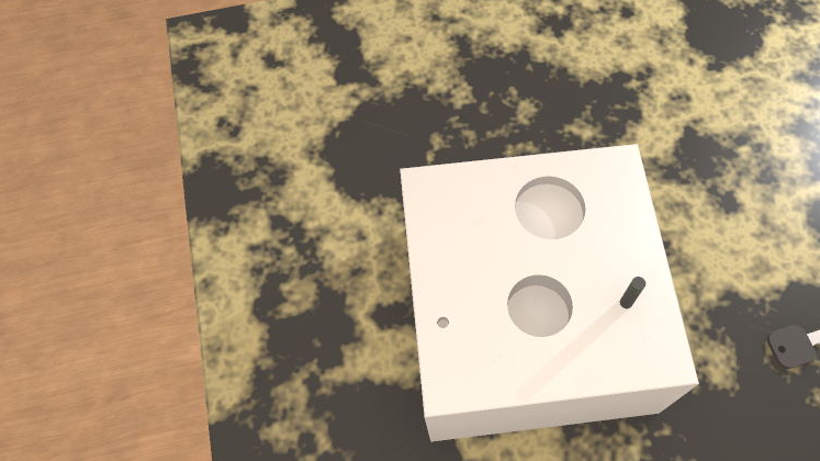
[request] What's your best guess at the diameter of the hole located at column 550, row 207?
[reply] 0.03 metres
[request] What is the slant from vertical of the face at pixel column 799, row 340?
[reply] 90 deg
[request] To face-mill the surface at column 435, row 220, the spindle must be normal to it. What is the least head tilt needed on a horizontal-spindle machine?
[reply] 90 deg
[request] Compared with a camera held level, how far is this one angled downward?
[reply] 65 deg
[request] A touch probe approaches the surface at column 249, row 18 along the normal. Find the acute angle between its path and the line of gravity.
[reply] 0 deg
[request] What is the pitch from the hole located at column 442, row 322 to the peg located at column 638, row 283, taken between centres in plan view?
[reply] 0.08 metres
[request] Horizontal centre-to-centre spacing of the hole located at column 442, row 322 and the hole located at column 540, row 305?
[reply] 0.04 metres
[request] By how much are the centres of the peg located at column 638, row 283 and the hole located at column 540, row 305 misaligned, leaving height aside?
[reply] 0.04 metres
